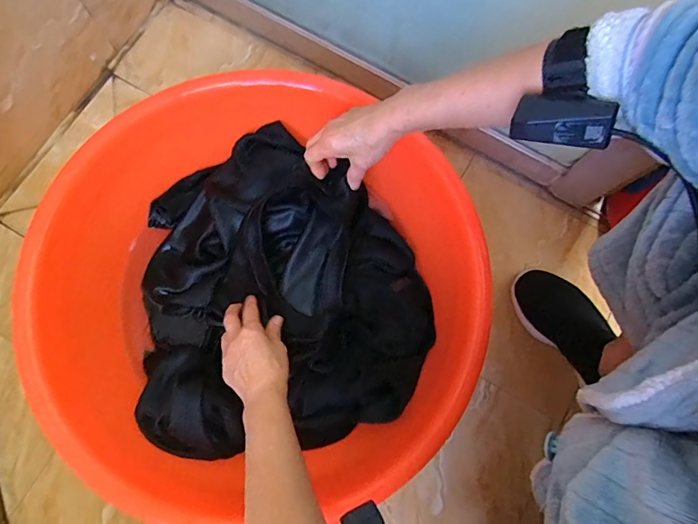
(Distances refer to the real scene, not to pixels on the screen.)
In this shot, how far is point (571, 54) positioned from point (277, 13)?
1.592 feet

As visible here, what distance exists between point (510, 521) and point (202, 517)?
42.6 cm

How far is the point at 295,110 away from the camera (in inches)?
21.95

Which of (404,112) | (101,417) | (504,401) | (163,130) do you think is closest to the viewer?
(404,112)

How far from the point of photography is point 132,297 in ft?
1.93

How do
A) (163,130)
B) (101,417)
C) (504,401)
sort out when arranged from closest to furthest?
1. (101,417)
2. (163,130)
3. (504,401)

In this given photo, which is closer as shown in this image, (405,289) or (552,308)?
(405,289)

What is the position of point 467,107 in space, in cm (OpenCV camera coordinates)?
(10.7, -14.0, 38.2)

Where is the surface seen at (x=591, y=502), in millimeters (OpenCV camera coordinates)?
(127, 126, 221)

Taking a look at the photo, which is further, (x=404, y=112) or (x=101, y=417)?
(x=101, y=417)

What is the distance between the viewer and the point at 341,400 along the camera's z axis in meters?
0.52

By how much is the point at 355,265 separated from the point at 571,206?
0.38 metres

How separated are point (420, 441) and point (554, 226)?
1.391 ft

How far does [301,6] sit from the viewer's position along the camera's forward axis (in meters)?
0.61

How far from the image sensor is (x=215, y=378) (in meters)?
0.50

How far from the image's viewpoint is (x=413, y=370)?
51.2 centimetres

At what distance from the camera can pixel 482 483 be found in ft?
1.98

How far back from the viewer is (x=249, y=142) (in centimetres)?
57.0

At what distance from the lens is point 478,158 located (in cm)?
68.2

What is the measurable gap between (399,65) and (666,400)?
1.842 ft

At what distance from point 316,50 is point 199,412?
56.8 centimetres

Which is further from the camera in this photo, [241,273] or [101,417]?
[241,273]

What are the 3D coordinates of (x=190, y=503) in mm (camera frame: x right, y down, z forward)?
(-166, 254, 443)
